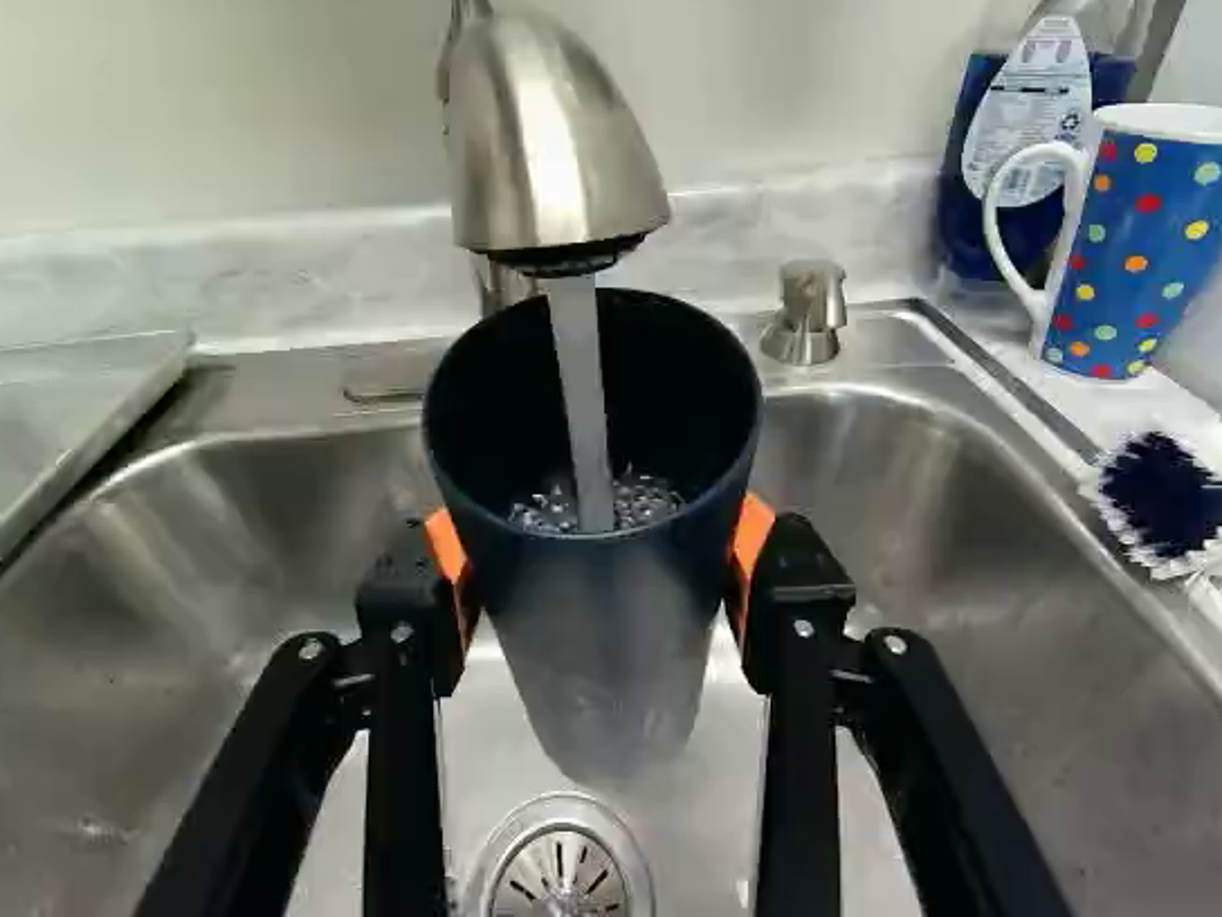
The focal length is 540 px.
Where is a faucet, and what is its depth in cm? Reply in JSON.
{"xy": [560, 192], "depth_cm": 11.4}
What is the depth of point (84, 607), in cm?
30.6
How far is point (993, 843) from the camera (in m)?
0.082
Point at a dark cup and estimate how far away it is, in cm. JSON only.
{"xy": [695, 398], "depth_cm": 13.3}
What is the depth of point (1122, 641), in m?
0.224
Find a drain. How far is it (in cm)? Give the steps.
Position in the image: (560, 859)
Edge pixels: (481, 855), (639, 855)
Apparent size = 639 − 481 = 158 px
Real size ≈ 10.0 cm
Distance = focal length × real size ÷ apparent size = 540 × 10.0 ÷ 158 = 34.2 cm
